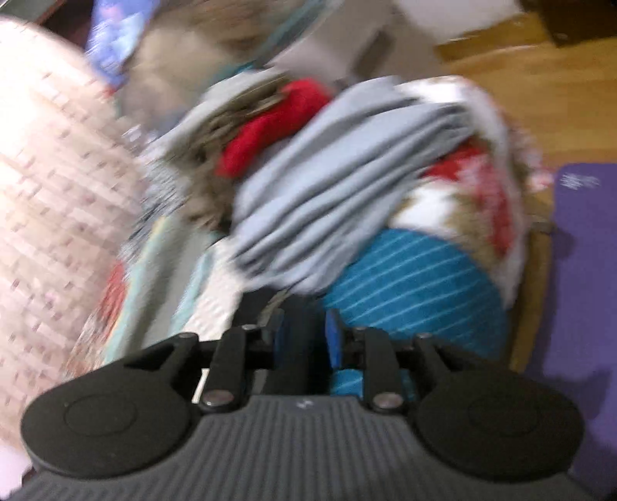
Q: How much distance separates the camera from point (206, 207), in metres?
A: approx. 0.371m
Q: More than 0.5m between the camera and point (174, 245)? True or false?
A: true
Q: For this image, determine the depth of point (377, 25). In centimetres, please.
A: approx. 48.2cm
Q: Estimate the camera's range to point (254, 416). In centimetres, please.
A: approx. 5.0cm
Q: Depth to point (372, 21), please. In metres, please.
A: approx. 0.470m
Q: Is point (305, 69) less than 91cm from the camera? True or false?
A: true
